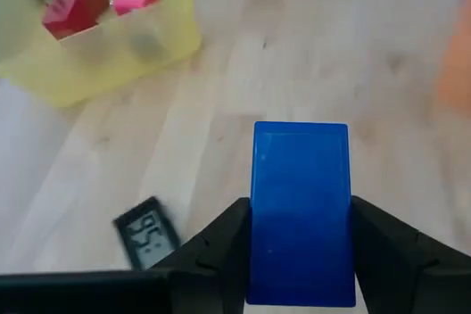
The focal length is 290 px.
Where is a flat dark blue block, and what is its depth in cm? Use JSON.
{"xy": [301, 207], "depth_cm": 9.9}
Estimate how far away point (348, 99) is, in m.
0.25
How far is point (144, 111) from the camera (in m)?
0.28
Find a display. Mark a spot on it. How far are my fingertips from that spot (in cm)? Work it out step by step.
Where the fingertips would meet: pixel (296, 207), depth ≈ 11.0 cm
Display: pixel (148, 235), depth ≈ 20.1 cm
Forward = object depth - fingertip depth = 20.1 - 11.0 = 9.1 cm
Right of the fingertips ≈ -9.4 cm
Down from the fingertips ≈ 3.6 cm
Straight-line distance = √(forward² + right² + down²) = √(9.1² + (-9.4)² + 3.6²) = 13.6 cm
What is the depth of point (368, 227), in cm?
8.3
